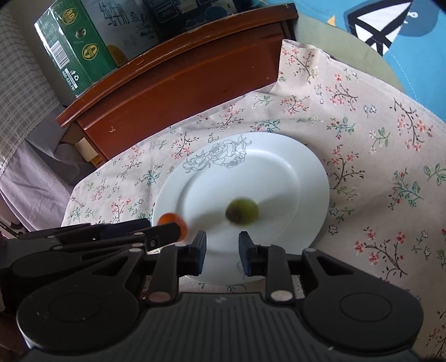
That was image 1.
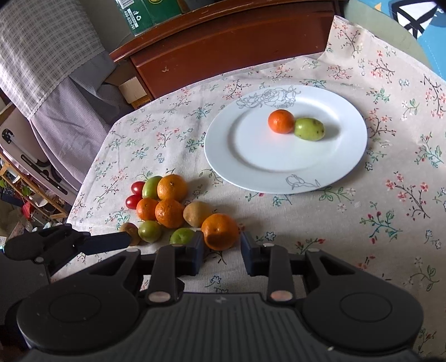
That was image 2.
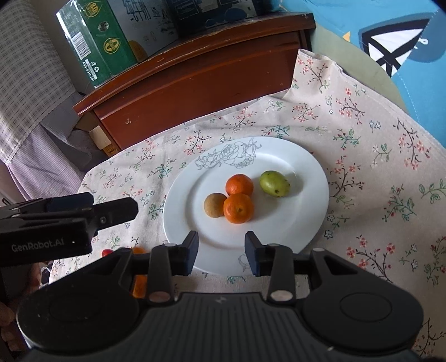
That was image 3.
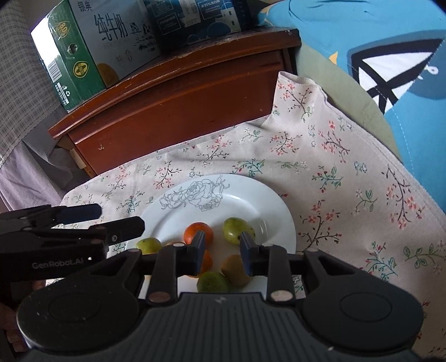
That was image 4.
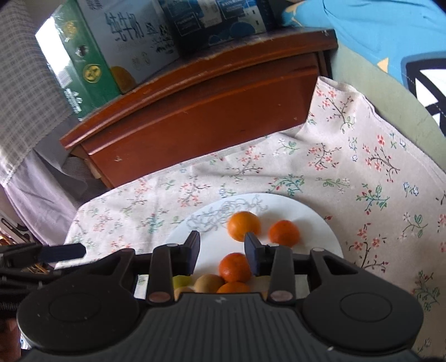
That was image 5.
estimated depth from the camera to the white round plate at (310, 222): 19.9 cm
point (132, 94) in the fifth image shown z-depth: 25.5 cm
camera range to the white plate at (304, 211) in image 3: 20.6 cm
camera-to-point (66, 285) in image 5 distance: 4.9 cm
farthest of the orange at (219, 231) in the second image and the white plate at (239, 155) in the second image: the white plate
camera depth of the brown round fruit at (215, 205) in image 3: 23.2 cm
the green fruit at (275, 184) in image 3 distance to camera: 22.1 cm
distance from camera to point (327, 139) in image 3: 26.4 cm
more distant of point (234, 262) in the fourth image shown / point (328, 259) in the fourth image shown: point (234, 262) in the fourth image shown
